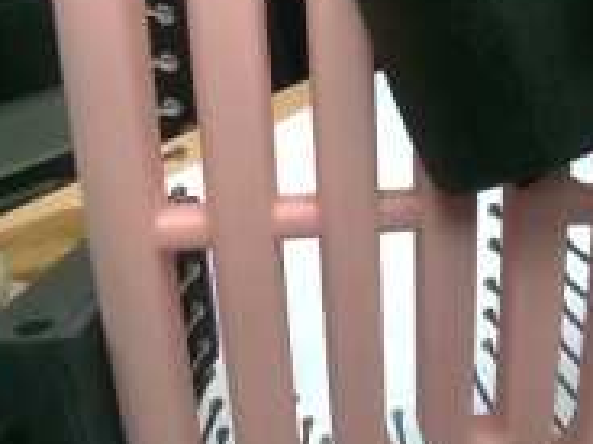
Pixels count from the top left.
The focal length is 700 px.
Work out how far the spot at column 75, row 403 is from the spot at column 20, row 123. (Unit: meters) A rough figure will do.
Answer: ~1.85 meters
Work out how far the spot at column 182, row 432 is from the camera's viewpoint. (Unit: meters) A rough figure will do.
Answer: ~0.08 meters
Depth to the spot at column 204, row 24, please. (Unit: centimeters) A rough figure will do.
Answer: ~7 centimeters
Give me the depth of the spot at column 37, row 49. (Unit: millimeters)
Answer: ~1784 millimeters
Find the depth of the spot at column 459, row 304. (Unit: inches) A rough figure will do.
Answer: ~3 inches
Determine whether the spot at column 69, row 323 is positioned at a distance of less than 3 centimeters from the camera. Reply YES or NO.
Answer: NO
